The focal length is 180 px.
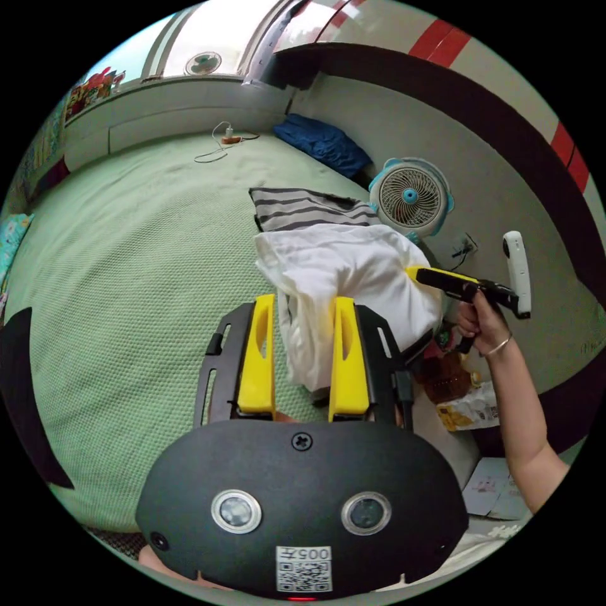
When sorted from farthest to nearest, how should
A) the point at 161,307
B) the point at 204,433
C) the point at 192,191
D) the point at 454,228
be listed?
the point at 454,228
the point at 192,191
the point at 161,307
the point at 204,433

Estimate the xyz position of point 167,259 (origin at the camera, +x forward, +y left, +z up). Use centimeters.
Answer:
(29.8, 29.1, 10.2)

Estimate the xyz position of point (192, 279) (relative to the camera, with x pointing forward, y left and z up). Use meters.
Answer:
(0.298, 0.218, 0.055)

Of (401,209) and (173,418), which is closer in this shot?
(173,418)

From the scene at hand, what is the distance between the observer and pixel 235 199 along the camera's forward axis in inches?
17.63

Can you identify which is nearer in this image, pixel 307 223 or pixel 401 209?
pixel 307 223

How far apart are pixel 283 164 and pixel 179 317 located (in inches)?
33.34

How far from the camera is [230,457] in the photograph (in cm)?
4.0

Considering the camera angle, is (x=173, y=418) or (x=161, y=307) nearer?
(x=173, y=418)

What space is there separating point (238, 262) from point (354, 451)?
1.210 feet

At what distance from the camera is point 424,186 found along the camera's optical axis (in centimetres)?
46.4

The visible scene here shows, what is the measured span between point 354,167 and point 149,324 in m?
1.159

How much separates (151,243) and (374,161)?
114.4 cm

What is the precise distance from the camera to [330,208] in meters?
0.347

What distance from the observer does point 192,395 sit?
0.697 ft

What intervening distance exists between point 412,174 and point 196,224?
0.719 meters

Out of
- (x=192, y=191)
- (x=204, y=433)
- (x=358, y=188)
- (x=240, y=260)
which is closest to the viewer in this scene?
(x=204, y=433)

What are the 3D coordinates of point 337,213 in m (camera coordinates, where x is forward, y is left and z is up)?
(0.342, -0.066, 0.200)

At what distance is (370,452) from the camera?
43 millimetres

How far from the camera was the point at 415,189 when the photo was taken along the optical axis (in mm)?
487

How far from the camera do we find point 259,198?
28.9 centimetres

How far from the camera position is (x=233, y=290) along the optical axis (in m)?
0.316

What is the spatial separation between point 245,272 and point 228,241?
9.6cm
